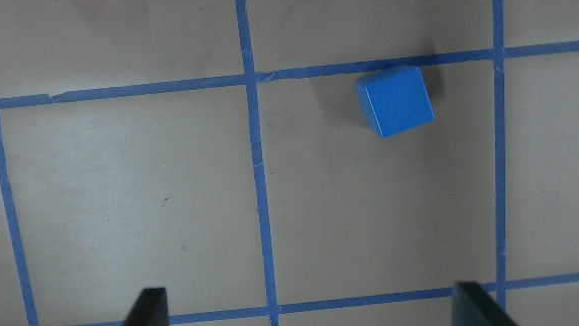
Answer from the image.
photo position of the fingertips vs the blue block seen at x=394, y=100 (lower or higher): lower
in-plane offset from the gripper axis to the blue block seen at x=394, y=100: right 3.6 inches, up 2.1 inches
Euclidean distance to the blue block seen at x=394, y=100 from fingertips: 10.5 inches
